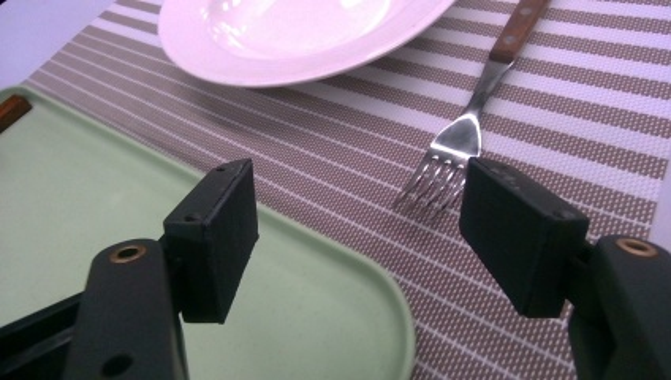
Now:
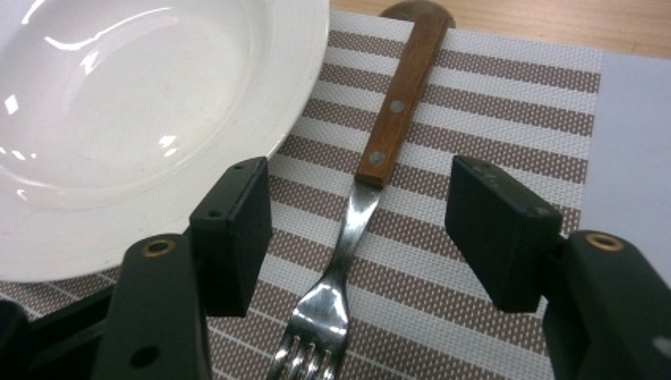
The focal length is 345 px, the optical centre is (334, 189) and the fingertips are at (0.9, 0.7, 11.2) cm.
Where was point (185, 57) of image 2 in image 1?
out of view
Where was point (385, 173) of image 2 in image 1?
[516, 48]
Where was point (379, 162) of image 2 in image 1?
[511, 42]
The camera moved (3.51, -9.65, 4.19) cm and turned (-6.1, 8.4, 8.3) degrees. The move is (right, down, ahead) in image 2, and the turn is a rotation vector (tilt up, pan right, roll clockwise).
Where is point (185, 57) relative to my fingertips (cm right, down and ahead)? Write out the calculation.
In image 1: out of view, so can't triangulate
Estimated depth ≈ 18.7 cm
Right of the camera = (x - centre x) * depth / focal length = (185 - 334) * 18.7 / 345 = -8.1 cm
Down from the camera = (y - centre y) * depth / focal length = (57 - 189) * 18.7 / 345 = -7.2 cm
From the fingertips = (right, down, depth) - fingertips = (-8.1, -7.2, 18.7) - (0.9, 0.7, 11.2) = (-9.0, -7.9, 7.5) cm
Would closing now pinch that exact spot? no
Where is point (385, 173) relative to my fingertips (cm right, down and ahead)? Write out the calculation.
In image 1: (516, 48)
Lens distortion: small
Without the rotation = (516, 48) rotated by (6.1, -8.4, -8.3) degrees = (439, -8)
Shift in y = -8 - 173 = -181 px
Pixels from centre = -8 - 189 = -197 px
Depth = (focal length * move down - pixels from centre * move ahead) / shift = (345 * (-9.65) - (-197) * 4.19) / (-181) = (-3329.25 - (-825.43)) / (-181) = -2503.82 / (-181) = 13.8 cm
Right of the camera = (x - centre x) * depth / focal length = (385 - 334) * 13.8 / 345 = 2.0 cm
Down from the camera = (y - centre y) * depth / focal length = (173 - 189) * 13.8 / 345 = -0.6 cm
From the fingertips = (right, down, depth) - fingertips = (2.0, -0.6, 13.8) - (0.9, 0.7, 11.2) = (1.1, -1.3, 2.6) cm
Would closing now pinch that exact spot? no
